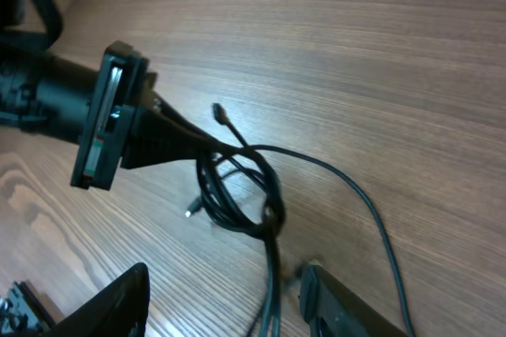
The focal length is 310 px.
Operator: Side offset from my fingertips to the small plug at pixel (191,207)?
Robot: left: 5.7 cm
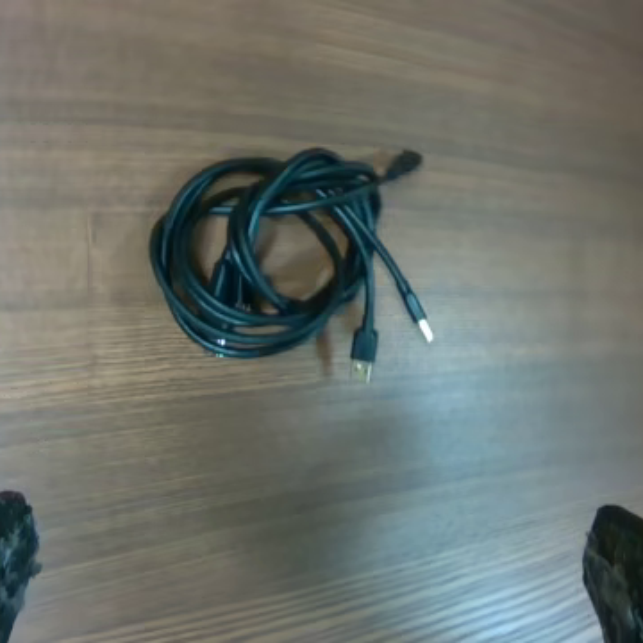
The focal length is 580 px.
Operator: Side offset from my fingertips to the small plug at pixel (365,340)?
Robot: right: 2.9 cm
